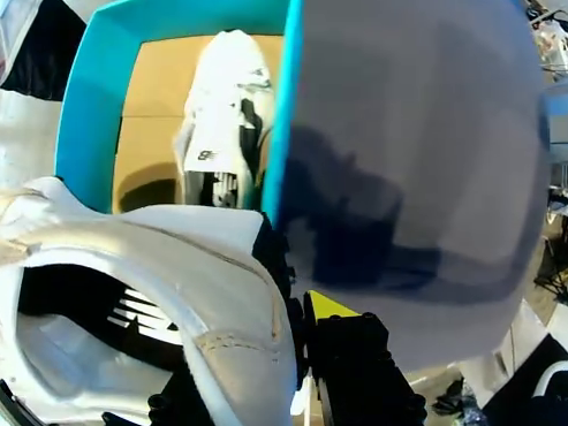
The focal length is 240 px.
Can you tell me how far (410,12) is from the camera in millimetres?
283

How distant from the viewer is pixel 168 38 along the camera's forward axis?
0.993 feet

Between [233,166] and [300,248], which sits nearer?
[233,166]

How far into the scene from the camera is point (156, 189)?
1.132 ft

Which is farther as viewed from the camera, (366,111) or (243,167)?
(366,111)

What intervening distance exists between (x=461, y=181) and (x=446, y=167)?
4.2 centimetres

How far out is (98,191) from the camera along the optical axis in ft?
1.010

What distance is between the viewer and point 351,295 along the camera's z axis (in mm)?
371

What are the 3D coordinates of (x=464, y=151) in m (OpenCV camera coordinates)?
(0.310, -0.101, 0.323)

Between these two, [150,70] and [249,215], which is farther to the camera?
[150,70]

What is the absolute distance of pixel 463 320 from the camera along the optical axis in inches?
14.83

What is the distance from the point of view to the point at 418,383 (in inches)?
52.57

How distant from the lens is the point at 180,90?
12.57 inches

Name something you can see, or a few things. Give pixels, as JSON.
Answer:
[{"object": "white low-top shoe", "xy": [192, 252]}]

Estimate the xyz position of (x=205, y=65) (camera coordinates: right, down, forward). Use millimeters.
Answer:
(-97, -179, 247)

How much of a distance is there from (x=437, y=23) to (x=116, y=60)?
0.572m

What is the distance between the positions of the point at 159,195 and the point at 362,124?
1.071 feet

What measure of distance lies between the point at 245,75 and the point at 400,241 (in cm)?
32.3
